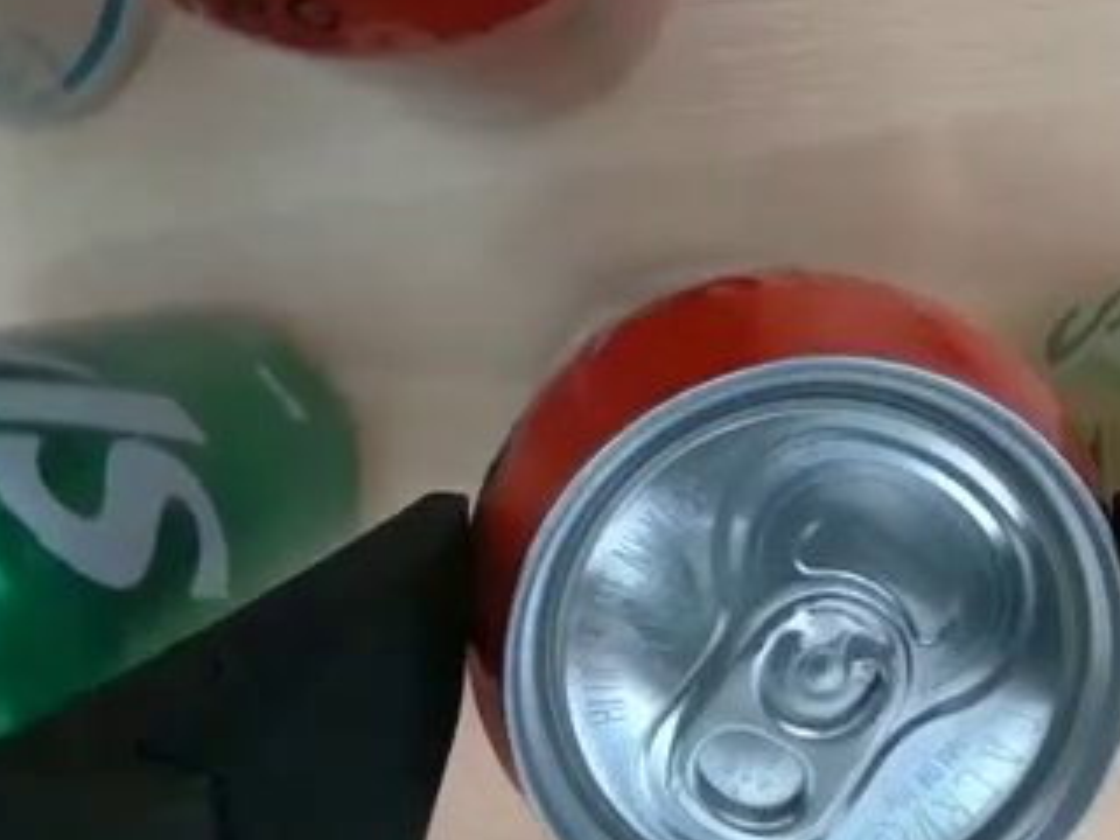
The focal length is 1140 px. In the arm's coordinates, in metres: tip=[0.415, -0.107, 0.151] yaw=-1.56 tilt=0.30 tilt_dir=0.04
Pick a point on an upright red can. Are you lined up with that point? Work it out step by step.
Upright red can: at (792, 631)
Where the gripper would land: (808, 534)
Gap right in the picture ~ -0.002 m
Gap up in the picture ~ -0.004 m
Picture right, in the arm's axes = (cos(yaw), sin(yaw)) = (cos(-1.56), sin(-1.56)) = (0.011, -1.000)
Picture up, in the arm's axes = (-sin(yaw), cos(yaw)) = (1.000, 0.011)
Move = gap right * picture right + gap up * picture up = -0.002 * (0.011, -1.000) + (-0.004) * (1.000, 0.011) = (-0.004, 0.002) m
Goal = tip + move = (0.415, -0.107) + (-0.004, 0.002) = (0.411, -0.105) m
Distance to move = sqrt((-0.004)**2 + 0.002**2) = 0.004 m
Lined up (within 0.02 m)? 0.004 < 0.02, so yes
